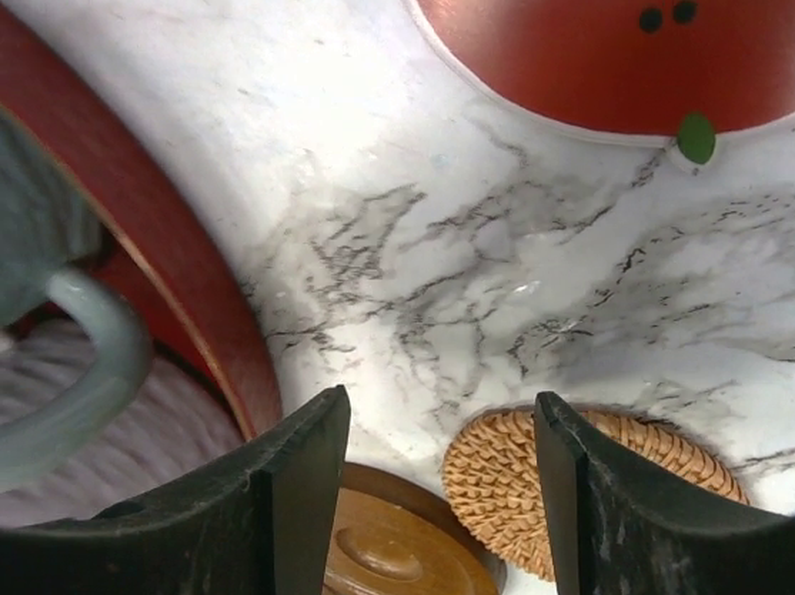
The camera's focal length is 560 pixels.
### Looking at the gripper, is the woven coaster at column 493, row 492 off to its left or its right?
right

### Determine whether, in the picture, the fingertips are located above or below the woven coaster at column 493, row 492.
above

